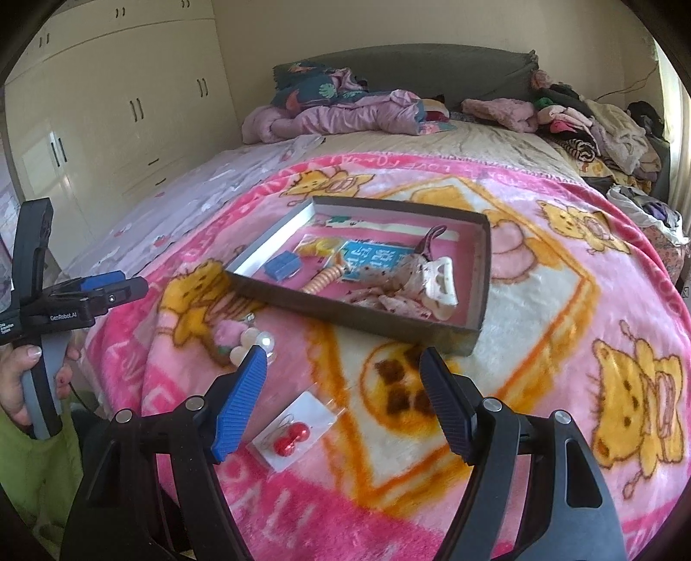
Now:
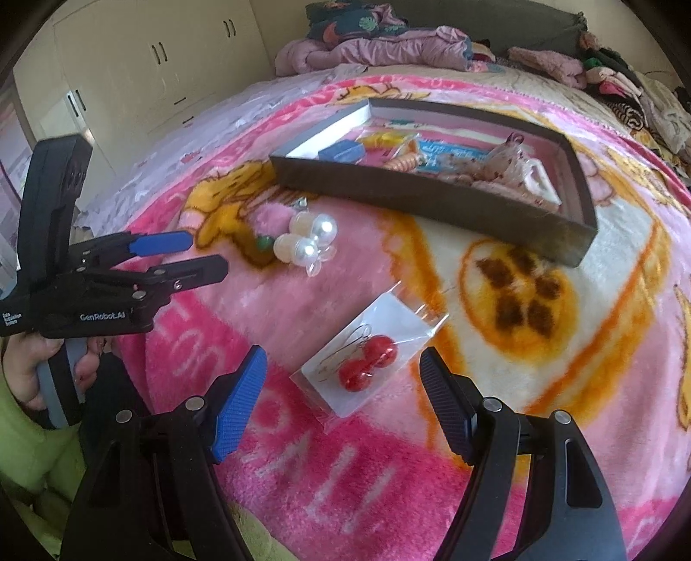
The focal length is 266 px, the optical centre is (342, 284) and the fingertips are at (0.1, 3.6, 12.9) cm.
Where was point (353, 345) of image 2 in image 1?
[282, 428]
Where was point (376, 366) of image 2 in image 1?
[296, 441]
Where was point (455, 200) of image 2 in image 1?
[362, 316]
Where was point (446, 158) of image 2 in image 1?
[363, 270]
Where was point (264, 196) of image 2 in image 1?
[224, 302]
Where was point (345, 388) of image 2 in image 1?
[278, 454]
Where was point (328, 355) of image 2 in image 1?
[267, 434]
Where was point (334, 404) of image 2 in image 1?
[273, 464]
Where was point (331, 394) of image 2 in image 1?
[270, 458]
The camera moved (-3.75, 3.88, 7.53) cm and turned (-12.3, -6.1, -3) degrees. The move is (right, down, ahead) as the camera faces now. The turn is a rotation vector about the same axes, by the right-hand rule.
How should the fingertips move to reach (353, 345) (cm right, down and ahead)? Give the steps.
Match in image 1: (282, 428)
Lens distortion: too large to triangulate
Depth by eye ≈ 14.1 cm
Right of the camera = (x − centre x) × depth / focal length = (353 − 342) × 14.1 / 266 = 0.6 cm
Down from the camera = (y − centre y) × depth / focal length = (345 − 284) × 14.1 / 266 = 3.2 cm
From the fingertips = (right, down, depth) − fingertips = (0.6, 3.2, 14.1) − (0.1, 3.6, 12.9) = (0.5, -0.4, 1.2) cm
Between the fingers? maybe
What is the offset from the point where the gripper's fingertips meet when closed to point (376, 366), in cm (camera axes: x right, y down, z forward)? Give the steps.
Match in image 1: (296, 441)
Lens distortion: too large to triangulate
Depth by eye ≈ 12.7 cm
Right of the camera ≈ 1.7 cm
Down from the camera ≈ 4.1 cm
From the fingertips = (right, down, depth) − fingertips = (1.7, 4.1, 12.7) − (0.1, 3.6, 12.9) = (1.6, 0.5, -0.2) cm
Between the fingers? yes
